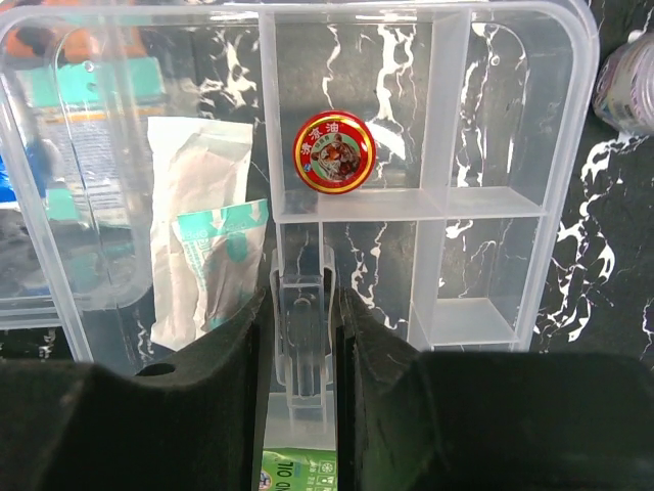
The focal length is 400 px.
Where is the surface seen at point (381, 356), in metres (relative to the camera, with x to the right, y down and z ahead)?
(0.011, 0.022, 0.081)

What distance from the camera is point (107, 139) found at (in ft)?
0.852

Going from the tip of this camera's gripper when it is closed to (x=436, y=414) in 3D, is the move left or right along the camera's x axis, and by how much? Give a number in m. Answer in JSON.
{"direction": "right", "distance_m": 0.018}

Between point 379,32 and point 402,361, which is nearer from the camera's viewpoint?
point 402,361

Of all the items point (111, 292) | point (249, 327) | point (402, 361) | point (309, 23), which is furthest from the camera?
point (111, 292)

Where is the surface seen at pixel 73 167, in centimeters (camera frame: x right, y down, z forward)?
(-17.0, -5.5, 26.6)

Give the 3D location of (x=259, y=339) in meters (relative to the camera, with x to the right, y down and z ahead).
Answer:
(-0.017, 0.023, 0.102)

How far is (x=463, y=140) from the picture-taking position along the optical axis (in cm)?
26.9

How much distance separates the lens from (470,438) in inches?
1.16

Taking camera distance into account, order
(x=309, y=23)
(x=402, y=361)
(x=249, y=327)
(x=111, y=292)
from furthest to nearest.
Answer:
1. (x=111, y=292)
2. (x=309, y=23)
3. (x=249, y=327)
4. (x=402, y=361)

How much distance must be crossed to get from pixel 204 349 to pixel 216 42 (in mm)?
233

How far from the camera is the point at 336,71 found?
0.259m

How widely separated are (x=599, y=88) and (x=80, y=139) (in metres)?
0.334

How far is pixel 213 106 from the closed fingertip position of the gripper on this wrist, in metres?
0.176

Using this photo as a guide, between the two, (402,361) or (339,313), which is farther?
(339,313)

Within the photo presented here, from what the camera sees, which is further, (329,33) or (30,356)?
(30,356)

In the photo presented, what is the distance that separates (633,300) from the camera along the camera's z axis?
0.980 feet

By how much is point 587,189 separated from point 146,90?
0.299 meters

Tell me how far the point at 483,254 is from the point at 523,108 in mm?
101

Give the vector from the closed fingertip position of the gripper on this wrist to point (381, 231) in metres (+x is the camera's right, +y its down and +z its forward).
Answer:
(0.047, -0.029, 0.139)

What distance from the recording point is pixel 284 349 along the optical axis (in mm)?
159

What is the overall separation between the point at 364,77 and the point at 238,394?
0.233 m

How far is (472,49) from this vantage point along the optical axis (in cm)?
25.3

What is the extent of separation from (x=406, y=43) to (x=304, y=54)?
65 mm

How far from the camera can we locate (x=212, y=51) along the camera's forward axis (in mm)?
257

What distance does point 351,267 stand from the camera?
0.297 m

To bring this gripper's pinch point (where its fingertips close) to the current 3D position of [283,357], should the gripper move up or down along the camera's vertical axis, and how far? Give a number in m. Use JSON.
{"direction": "down", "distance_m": 0.026}
